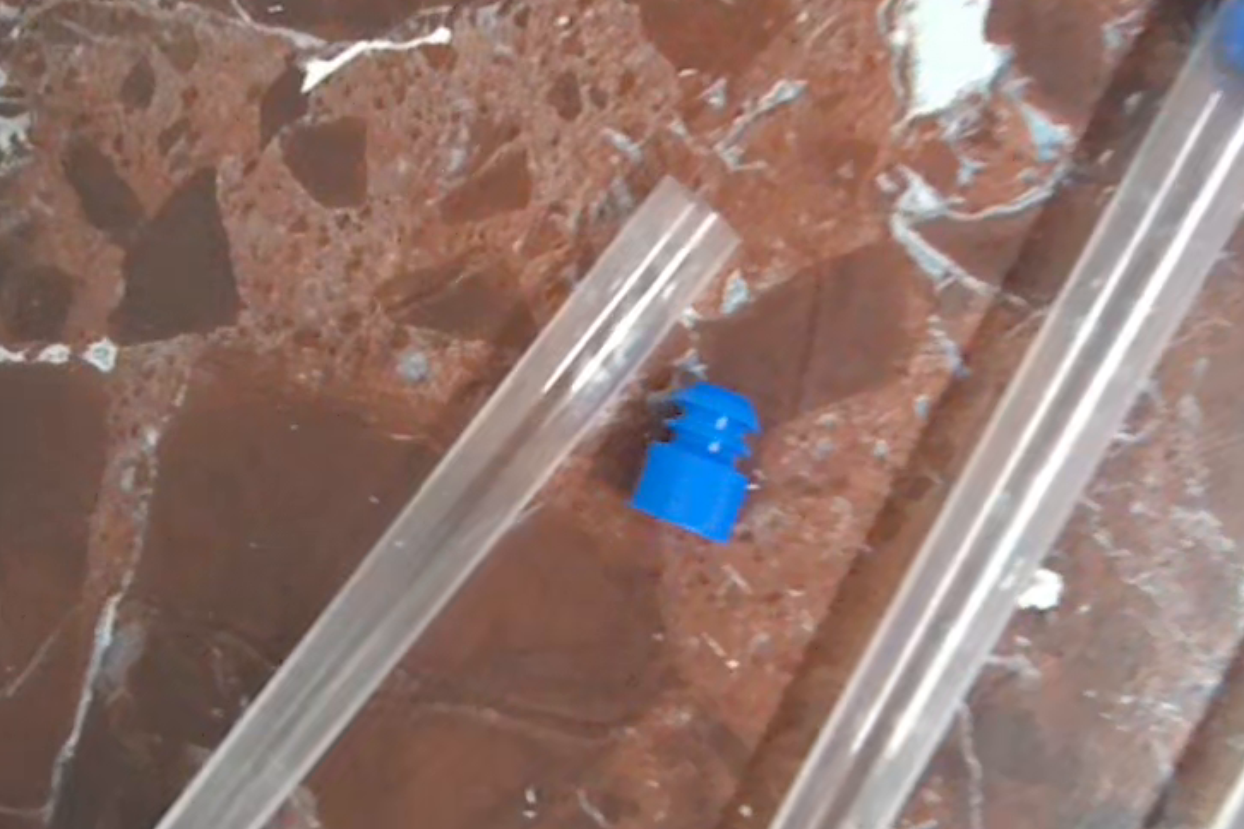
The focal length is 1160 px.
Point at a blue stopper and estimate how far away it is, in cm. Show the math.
Position in the image: (696, 489)
Endpoints: (677, 526), (731, 390)
Apparent span = √((731 - 677)² + (526 - 390)²) = 146 px
Real span ≈ 2.0 cm
Distance = focal length · real span / apparent span = 1160 · 2.0 / 146 = 15.9 cm
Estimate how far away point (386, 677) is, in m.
0.196
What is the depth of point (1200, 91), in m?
0.159
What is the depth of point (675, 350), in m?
0.184
